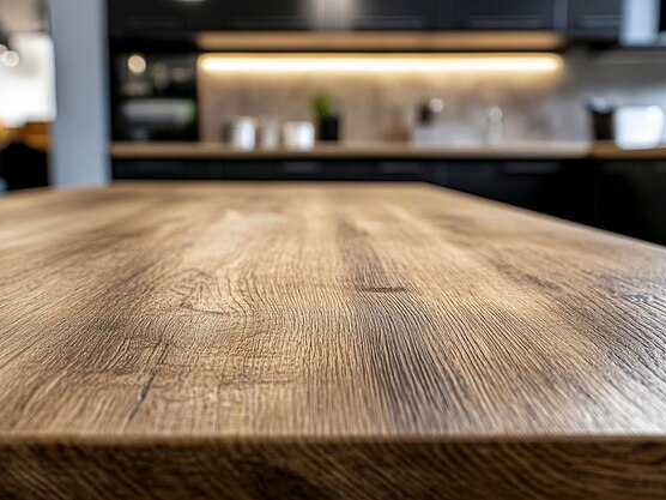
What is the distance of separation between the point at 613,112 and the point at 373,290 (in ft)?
10.7

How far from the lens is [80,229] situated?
2.93 ft

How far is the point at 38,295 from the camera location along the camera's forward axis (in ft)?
1.50

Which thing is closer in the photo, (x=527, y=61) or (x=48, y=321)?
(x=48, y=321)

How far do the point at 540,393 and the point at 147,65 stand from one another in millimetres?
3815

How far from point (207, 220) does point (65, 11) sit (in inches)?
126

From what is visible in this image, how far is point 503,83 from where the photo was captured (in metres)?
3.93

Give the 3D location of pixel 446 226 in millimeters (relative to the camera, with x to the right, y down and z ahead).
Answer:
(162, -34, 975)

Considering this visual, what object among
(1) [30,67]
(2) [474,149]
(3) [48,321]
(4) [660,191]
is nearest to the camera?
(3) [48,321]

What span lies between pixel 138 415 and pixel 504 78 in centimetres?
397

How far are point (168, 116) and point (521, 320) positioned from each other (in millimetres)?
3616

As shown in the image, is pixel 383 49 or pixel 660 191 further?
pixel 383 49

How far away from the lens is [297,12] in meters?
3.55

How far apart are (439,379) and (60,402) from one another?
0.51 ft

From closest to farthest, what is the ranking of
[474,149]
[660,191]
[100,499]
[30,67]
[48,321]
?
[100,499], [48,321], [660,191], [474,149], [30,67]

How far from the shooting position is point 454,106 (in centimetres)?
397

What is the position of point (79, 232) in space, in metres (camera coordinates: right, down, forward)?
(-0.33, -0.02, 0.86)

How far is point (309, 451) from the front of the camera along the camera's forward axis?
235mm

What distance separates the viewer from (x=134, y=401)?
0.26 m

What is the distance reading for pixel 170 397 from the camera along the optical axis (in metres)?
0.27

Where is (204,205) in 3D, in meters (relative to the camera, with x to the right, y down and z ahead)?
(-0.25, -0.09, 1.33)

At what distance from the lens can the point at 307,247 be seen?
74 centimetres
